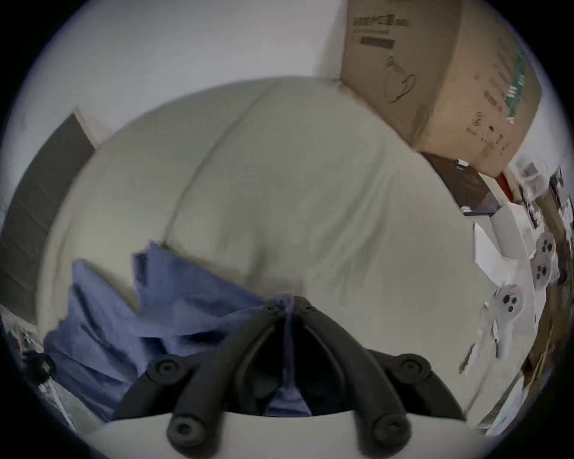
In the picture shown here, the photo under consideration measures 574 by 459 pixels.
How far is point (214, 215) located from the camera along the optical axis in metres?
0.194

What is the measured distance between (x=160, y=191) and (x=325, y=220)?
0.254 metres

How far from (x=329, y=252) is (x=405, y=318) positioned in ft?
0.359

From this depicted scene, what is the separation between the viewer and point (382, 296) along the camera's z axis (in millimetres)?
144

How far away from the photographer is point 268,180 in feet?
0.709

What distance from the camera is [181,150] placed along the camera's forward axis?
27.3 centimetres

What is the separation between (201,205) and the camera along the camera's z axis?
202mm

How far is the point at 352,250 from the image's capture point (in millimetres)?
168

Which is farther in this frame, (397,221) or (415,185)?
(415,185)

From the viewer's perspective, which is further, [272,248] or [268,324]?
[272,248]

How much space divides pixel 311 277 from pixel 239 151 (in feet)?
0.724

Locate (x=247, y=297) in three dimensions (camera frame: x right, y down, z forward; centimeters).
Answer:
(-3.7, 6.3, 14.8)

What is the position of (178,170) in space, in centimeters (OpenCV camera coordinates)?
(-18.6, -10.3, 24.3)

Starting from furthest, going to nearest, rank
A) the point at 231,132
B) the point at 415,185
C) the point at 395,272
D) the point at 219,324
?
the point at 231,132, the point at 415,185, the point at 395,272, the point at 219,324

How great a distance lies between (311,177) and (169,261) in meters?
0.205

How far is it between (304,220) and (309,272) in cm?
5.7

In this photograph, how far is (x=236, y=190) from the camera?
21.1 cm

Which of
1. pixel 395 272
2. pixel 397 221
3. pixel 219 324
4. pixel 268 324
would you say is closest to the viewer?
pixel 268 324

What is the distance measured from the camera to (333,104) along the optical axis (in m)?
0.355

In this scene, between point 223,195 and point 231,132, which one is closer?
point 223,195

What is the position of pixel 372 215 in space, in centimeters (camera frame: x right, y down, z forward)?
(10.2, -1.7, 18.8)

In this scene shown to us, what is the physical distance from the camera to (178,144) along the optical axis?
0.287 m

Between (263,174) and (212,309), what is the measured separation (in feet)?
0.583
